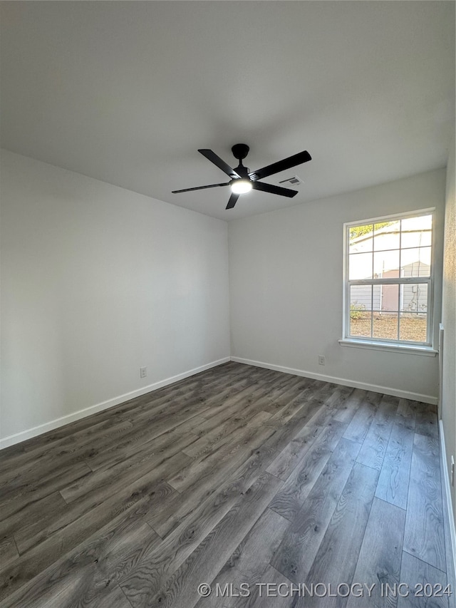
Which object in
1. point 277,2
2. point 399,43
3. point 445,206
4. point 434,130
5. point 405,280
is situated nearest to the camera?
point 277,2

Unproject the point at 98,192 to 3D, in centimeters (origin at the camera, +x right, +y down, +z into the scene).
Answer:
(-149, -129, 277)

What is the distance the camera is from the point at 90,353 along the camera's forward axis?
2.73 metres

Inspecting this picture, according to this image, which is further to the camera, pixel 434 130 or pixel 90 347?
pixel 90 347

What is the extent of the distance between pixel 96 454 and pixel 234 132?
2951 mm

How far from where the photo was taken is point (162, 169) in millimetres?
2523

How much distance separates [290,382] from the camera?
350 cm

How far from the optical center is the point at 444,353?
200 cm

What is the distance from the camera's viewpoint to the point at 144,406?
2.88 m

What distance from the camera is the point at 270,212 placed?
3.91 metres

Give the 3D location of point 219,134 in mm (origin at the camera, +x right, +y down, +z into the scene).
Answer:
(-73, -1394, 1971)

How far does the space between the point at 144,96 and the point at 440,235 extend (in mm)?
3156

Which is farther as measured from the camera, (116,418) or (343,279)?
(343,279)

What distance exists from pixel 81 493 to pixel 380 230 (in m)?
4.03

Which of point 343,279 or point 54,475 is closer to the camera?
point 54,475

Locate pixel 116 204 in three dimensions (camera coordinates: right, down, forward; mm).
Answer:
(-1360, -1208, 2924)

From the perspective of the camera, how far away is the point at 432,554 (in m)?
1.22

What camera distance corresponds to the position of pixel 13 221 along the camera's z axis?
86.8 inches

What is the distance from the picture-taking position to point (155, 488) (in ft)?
5.53

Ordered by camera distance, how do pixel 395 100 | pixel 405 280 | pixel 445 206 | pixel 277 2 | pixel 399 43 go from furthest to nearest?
pixel 405 280 → pixel 445 206 → pixel 395 100 → pixel 399 43 → pixel 277 2

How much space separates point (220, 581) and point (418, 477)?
1525 millimetres

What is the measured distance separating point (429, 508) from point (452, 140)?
277 cm

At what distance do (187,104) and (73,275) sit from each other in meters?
2.00
